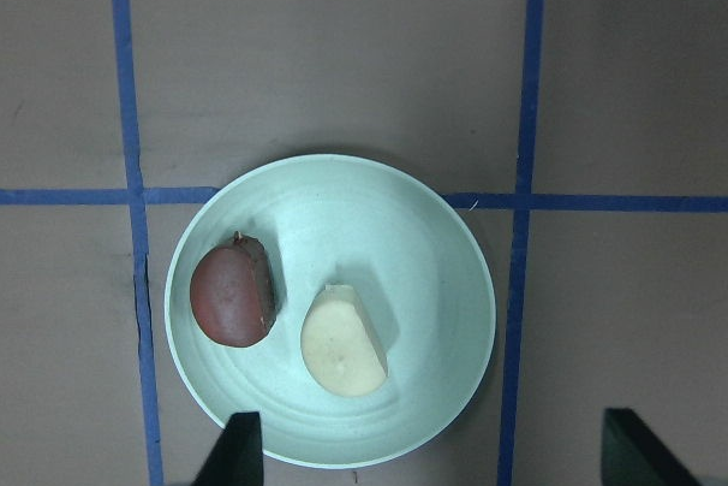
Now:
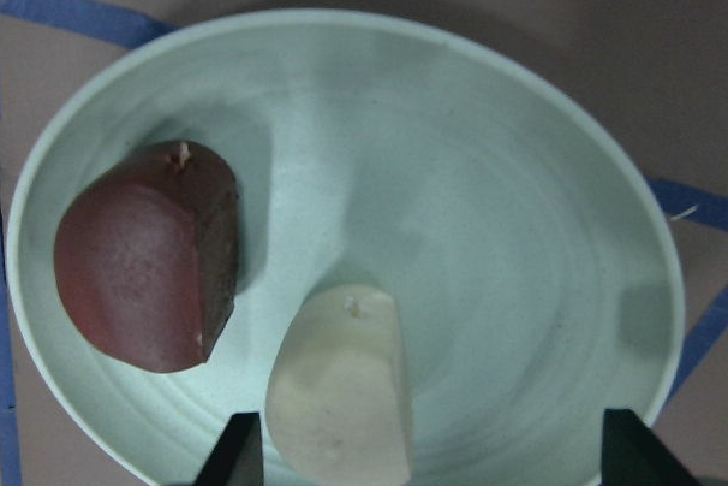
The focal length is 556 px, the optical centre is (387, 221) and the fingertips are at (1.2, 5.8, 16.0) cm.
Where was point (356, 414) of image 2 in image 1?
[345, 336]
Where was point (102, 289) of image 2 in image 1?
[214, 302]
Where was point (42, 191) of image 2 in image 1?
[179, 274]
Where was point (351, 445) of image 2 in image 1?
[348, 357]
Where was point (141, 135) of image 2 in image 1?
[217, 239]
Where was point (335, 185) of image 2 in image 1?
[310, 239]
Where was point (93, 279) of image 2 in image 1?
[209, 298]
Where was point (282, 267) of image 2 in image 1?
[295, 291]
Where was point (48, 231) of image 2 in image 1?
[181, 297]
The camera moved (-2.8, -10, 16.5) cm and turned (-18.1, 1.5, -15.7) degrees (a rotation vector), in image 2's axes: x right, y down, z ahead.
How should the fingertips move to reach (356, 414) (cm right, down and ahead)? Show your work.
Same point in image 1: (345, 336)
Lens distortion: small
Without the rotation = (345, 336) rotated by (18.1, -1.5, 15.7) degrees = (326, 143)
Parallax in y = 143 - 414 = -271 px
Pixels from centre = 143 - 221 = -78 px
Depth = (focal length · move down - pixels from centre · move ahead) / parallax = (556 · (-10) - (-78) · 16.5) / (-271) = (-5560 - (-1287)) / (-271) = -4273 / (-271) = 15.8 cm
Right of the camera = (x - centre x) · depth / focal length = (356 - 387) · 15.8 / 556 = -0.9 cm
Down from the camera = (y - centre y) · depth / focal length = (414 - 221) · 15.8 / 556 = 5.5 cm
Offset = (right, down, depth) - fingertips = (-0.9, 5.5, 15.8) - (1.2, 5.8, 16.0) = (-2.1, -0.3, -0.2) cm
Is that point where the fingertips would close? maybe
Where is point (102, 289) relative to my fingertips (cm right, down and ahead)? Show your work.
Same point in image 1: (214, 302)
Lens distortion: small
Without the rotation = (214, 302) rotated by (18.1, -1.5, 15.7) degrees = (203, 73)
Parallax in y = 73 - 289 = -216 px
Pixels from centre = 73 - 221 = -148 px
Depth = (focal length · move down - pixels from centre · move ahead) / parallax = (556 · (-10) - (-148) · 16.5) / (-216) = (-5560 - (-2442)) / (-216) = -3118 / (-216) = 14.4 cm
Right of the camera = (x - centre x) · depth / focal length = (102 - 387) · 14.4 / 556 = -7.4 cm
Down from the camera = (y - centre y) · depth / focal length = (289 - 221) · 14.4 / 556 = 1.8 cm
Offset = (right, down, depth) - fingertips = (-7.4, 1.8, 14.4) - (1.2, 5.8, 16.0) = (-8.6, -4.0, -1.6) cm
Is that point where the fingertips would close? no
